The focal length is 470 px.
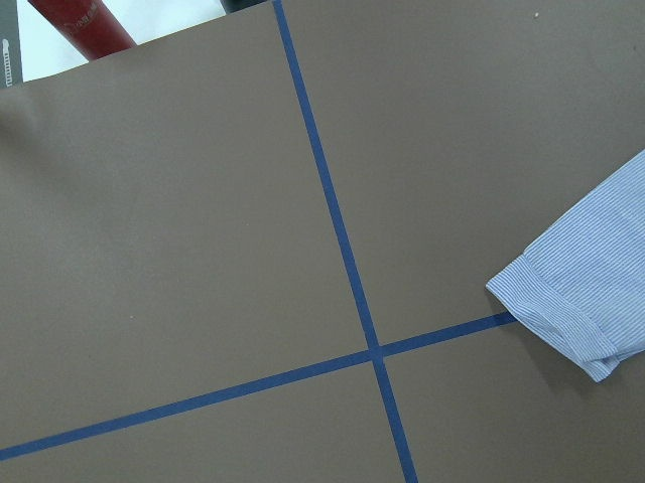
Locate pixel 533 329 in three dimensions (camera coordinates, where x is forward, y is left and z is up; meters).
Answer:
(0.393, -0.177, -0.072)

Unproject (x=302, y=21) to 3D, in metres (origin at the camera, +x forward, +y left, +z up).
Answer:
(0.508, 0.022, 0.242)

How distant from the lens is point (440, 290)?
418 millimetres

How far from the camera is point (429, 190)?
1.448ft

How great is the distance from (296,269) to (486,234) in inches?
6.93

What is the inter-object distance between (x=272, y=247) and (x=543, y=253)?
245mm

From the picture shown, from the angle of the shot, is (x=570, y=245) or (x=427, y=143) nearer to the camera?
(x=570, y=245)

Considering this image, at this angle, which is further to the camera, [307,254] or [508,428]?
[307,254]

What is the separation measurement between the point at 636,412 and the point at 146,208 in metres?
0.476

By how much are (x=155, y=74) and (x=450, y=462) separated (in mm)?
486

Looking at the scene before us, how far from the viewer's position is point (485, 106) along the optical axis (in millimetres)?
454

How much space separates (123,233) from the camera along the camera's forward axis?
18.74 inches

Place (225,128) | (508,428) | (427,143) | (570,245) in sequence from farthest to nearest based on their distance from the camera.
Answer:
(225,128), (427,143), (570,245), (508,428)

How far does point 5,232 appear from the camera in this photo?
49.7 centimetres

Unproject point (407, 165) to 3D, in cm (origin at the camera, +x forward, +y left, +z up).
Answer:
(45.1, -8.1, 7.6)

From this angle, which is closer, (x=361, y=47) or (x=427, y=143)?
(x=427, y=143)

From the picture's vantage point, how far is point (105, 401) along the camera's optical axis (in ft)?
1.431

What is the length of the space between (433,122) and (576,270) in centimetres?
18.8

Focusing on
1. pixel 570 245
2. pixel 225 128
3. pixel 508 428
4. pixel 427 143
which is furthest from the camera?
pixel 225 128

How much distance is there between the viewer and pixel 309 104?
48.2cm

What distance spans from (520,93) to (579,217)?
13.4 centimetres

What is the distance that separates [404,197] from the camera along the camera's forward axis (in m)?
0.443

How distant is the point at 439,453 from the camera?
0.385 metres
